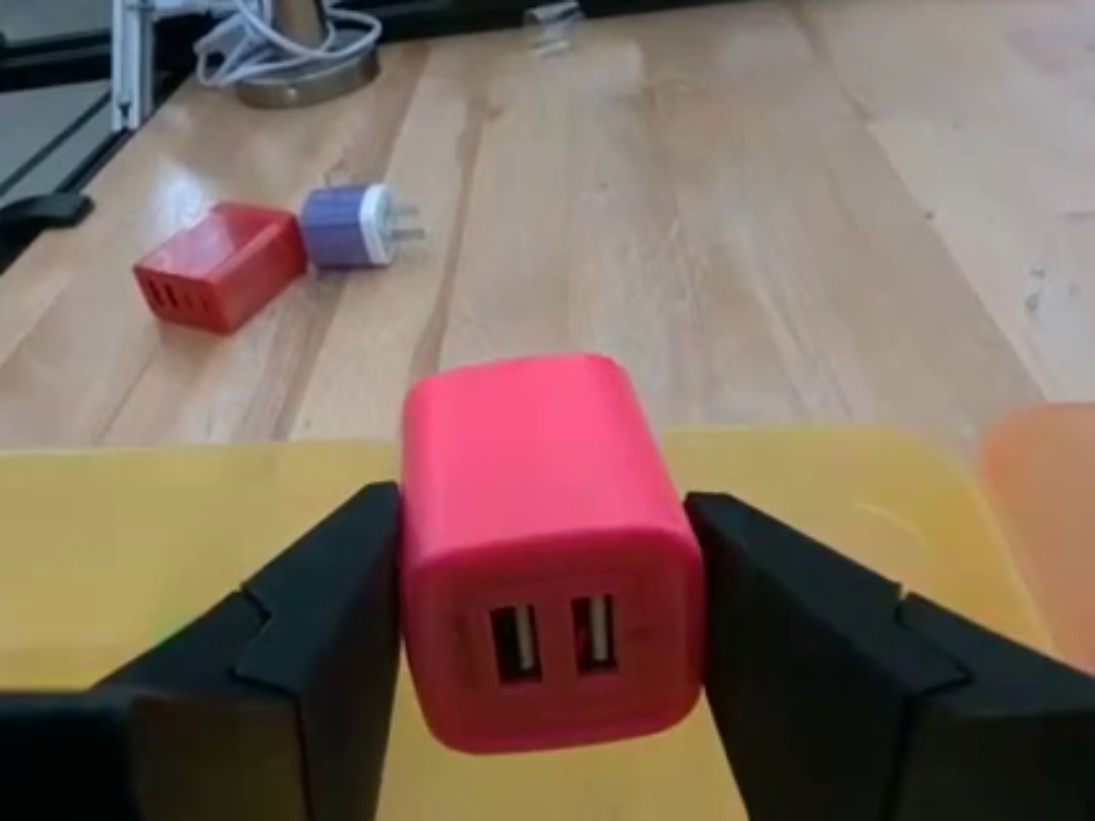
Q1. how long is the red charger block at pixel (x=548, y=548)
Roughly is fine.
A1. 5 centimeters

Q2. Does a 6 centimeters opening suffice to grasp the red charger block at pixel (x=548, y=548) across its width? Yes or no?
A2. Yes

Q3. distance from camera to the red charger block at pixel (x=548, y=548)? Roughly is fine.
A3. 8 centimeters

